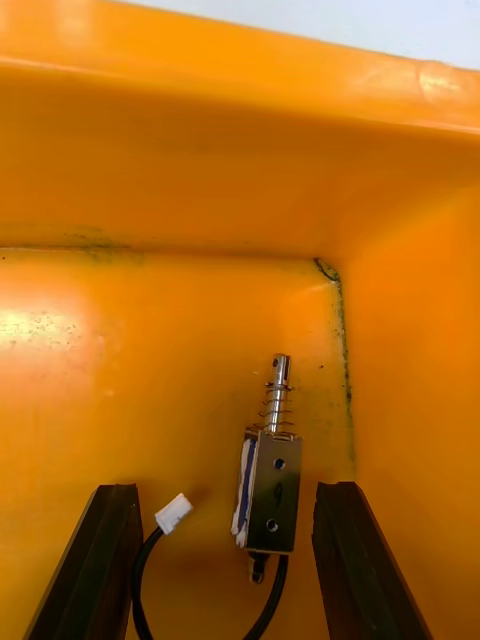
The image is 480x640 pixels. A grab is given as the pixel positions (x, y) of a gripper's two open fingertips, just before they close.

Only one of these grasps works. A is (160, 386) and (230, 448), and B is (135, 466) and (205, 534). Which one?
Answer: B

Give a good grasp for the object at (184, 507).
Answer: [[119, 479], [198, 544]]

